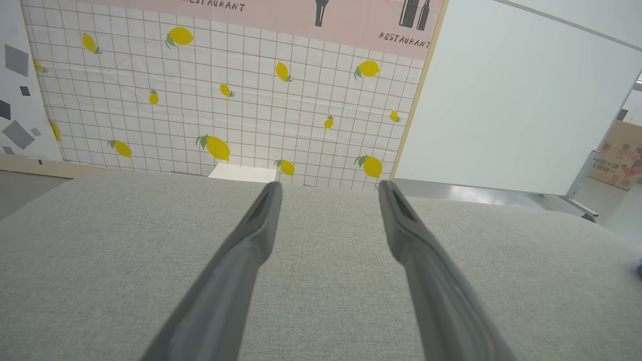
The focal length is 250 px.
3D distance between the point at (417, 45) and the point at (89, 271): 93.2 cm
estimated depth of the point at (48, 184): 86.8 cm
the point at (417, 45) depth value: 78.9 cm
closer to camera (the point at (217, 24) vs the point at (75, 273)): the point at (75, 273)
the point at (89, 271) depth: 22.7 cm
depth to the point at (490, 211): 47.0 cm
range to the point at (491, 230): 39.8 cm
